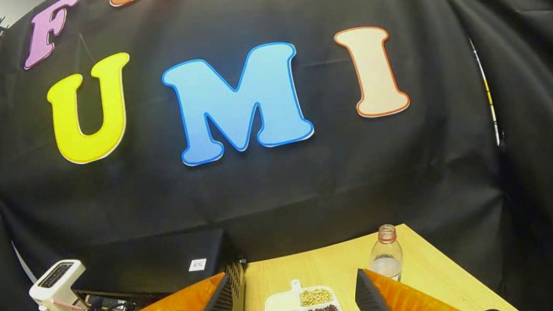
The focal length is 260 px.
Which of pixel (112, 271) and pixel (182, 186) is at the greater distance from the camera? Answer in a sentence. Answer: Pixel (182, 186) is the more distant one.
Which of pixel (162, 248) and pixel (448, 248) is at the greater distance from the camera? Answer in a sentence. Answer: Pixel (448, 248) is the more distant one.
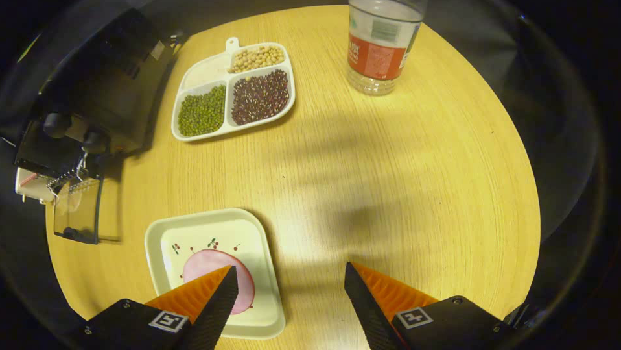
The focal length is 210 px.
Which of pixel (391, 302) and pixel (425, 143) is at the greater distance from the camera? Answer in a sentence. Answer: Pixel (425, 143) is the more distant one.
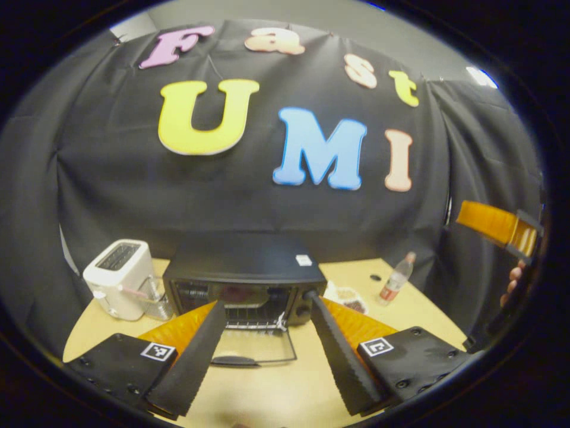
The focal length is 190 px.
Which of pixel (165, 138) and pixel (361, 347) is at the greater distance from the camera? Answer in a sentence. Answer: Pixel (165, 138) is the more distant one.
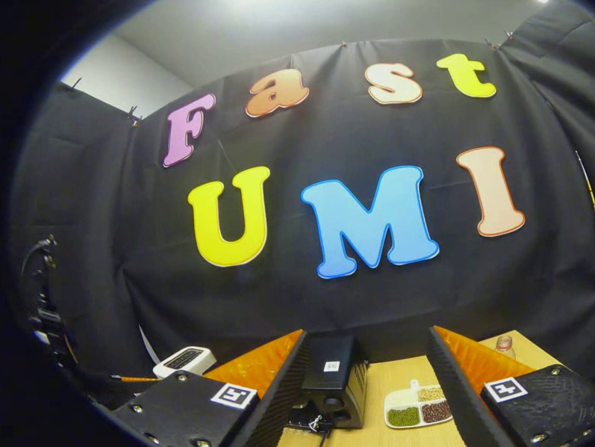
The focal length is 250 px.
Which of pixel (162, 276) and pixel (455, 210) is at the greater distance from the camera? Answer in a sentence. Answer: Pixel (162, 276) is the more distant one.
